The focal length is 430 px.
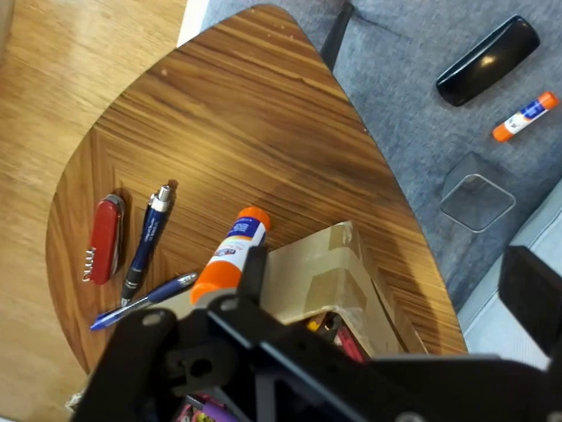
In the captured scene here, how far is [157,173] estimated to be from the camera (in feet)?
1.140

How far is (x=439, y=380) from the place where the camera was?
87 millimetres

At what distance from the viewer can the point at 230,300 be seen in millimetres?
116

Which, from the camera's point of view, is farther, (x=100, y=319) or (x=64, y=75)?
(x=64, y=75)

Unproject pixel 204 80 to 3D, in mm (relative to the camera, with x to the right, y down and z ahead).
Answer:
(-53, -91, 305)

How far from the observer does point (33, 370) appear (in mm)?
2105

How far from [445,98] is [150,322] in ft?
2.394

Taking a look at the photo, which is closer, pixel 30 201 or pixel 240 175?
pixel 240 175

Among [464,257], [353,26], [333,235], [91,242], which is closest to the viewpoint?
[333,235]

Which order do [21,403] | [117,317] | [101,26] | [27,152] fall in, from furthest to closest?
[21,403] → [27,152] → [101,26] → [117,317]

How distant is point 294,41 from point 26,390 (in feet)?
8.174

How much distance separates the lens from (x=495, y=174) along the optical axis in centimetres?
74.9

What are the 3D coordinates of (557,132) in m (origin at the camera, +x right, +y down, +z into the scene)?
(0.459, -0.130, 0.688)

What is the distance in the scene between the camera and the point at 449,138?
30.21 inches

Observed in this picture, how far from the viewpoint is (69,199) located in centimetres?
37.9

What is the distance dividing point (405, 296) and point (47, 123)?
4.846 feet

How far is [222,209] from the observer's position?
34.9 centimetres

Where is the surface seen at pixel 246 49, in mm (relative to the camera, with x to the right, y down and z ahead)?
(-22, -107, 288)

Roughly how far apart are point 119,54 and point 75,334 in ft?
3.570

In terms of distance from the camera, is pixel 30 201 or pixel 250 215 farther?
pixel 30 201

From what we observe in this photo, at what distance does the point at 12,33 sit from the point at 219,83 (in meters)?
1.392

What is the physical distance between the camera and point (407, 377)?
87 mm

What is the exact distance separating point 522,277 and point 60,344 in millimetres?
2211
